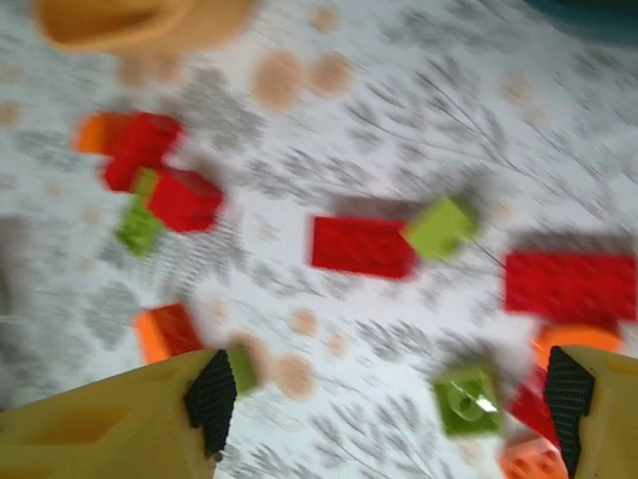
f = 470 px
If something were placed exactly halfway between the orange lego at column 167, row 334 and the light green lego at column 446, row 223, would it appear to the right of the orange lego at column 167, row 334? -> yes
For the orange lego at column 167, row 334 to come early in a sideways sweep across the picture, which side should the sweep start on, right or left? -> left
With pixel columns counted from the left edge, is the centre column minus the light green lego at column 446, row 223's column negative or positive? -> negative
